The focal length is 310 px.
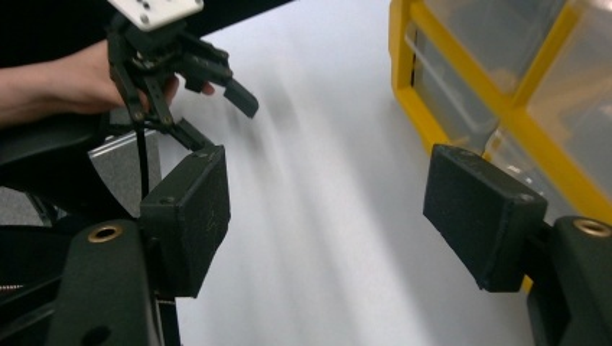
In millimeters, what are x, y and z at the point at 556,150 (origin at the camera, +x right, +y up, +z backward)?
(132, 12, -163)

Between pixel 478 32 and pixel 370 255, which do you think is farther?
pixel 370 255

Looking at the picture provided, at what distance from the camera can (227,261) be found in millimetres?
300

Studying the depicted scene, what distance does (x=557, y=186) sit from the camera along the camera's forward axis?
0.164m

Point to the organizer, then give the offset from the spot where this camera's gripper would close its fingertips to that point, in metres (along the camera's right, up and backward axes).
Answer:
[505, 80], offset (0.107, 0.060, -0.068)

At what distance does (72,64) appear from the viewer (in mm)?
296

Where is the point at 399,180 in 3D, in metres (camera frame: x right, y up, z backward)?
(0.091, -0.008, -0.304)

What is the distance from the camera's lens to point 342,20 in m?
0.432

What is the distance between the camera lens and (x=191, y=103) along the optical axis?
16.37 inches

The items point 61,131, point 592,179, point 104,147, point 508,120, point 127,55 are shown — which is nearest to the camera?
point 592,179

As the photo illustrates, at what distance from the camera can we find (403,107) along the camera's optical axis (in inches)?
12.83

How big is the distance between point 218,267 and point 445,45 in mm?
268

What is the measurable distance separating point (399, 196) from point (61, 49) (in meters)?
1.325

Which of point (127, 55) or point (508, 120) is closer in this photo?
point (508, 120)

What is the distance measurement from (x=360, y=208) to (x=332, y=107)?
0.130 m

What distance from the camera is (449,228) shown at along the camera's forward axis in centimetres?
9.3

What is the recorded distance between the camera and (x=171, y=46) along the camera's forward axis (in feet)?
0.929

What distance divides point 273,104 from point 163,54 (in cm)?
13.9
